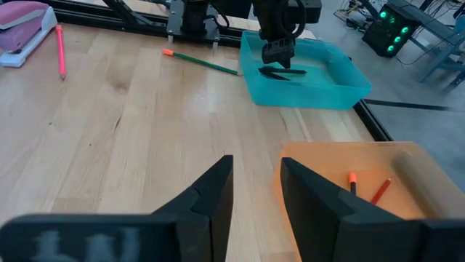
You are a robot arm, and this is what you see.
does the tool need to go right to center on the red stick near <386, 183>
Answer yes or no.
Yes
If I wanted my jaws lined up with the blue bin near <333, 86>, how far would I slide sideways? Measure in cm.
Right 18.3 centimeters
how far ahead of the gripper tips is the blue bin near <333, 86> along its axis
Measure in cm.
~36.5 centimeters
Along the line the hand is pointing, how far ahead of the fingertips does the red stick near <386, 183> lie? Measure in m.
~0.245 meters
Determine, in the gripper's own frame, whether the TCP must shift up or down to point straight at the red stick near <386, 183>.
Down
